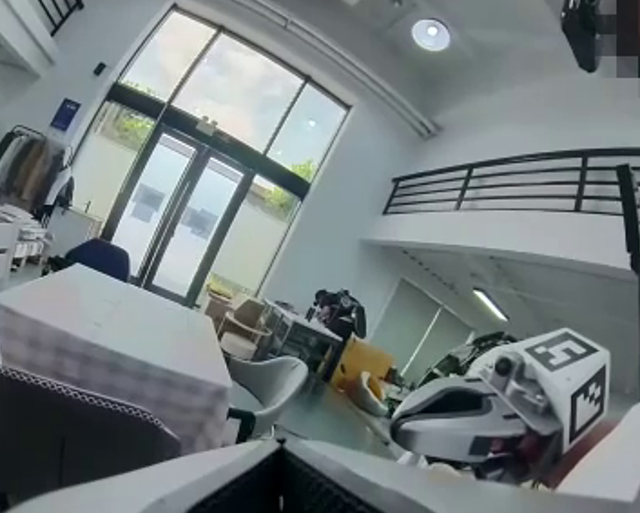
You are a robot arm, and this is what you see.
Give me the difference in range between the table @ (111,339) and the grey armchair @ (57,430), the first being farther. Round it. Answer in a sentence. Behind the grey armchair @ (57,430), at a greater camera distance, sits the table @ (111,339), by 1 ft.
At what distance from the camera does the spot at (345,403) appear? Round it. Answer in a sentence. In camera coordinates, the spot at (345,403) has a depth of 11 ft.
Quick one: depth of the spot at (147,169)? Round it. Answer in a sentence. The distance between the lens and the spot at (147,169) is 12 ft.
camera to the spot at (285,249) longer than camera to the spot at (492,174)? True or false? true
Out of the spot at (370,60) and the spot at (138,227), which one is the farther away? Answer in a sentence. Between the spot at (370,60) and the spot at (138,227), the greater distance from the camera belongs to the spot at (370,60).
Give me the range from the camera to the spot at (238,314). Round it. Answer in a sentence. The camera depth at the spot at (238,314) is 11 ft.
